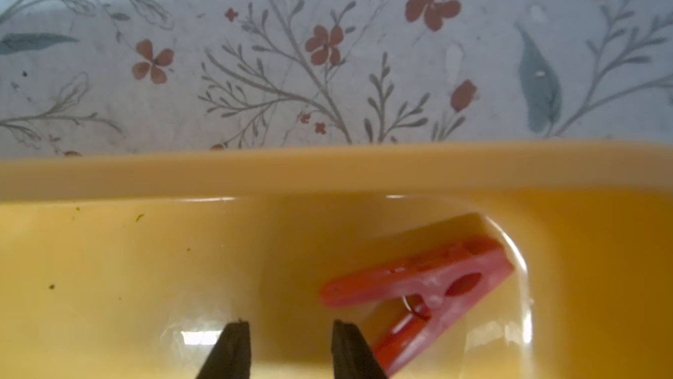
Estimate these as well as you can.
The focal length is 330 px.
If you swept your gaze across the photo from one side edge to the other, which edge, right or left, should you start from to reach the red clothespin located at (444, 279) as late as possible?
A. left
B. right
A
If the shallow yellow plastic storage box located at (29, 295) were slid sideways to the farther side edge of the photo, which edge would it reach, right or left?
A. right
B. left
A
